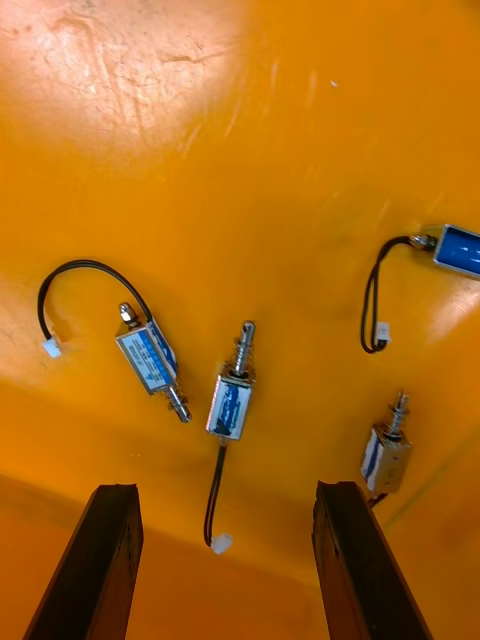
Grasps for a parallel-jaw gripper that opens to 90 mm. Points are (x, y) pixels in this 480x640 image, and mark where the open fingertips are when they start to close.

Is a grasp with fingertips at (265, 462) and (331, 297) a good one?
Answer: No

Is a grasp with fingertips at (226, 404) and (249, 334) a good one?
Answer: No

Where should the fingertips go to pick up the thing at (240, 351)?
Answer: [[197, 377], [267, 389]]

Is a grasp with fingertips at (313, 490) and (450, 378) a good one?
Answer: Yes

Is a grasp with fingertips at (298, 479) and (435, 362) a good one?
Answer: No

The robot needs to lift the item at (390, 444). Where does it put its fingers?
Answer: [[347, 431], [420, 432]]

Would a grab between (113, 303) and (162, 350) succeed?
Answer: No

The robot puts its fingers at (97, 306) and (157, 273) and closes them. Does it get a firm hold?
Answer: No

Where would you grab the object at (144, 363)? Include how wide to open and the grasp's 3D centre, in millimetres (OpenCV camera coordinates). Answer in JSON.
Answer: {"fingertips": [[121, 380], [199, 345]], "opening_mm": 38, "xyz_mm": [-30, 23, 169]}

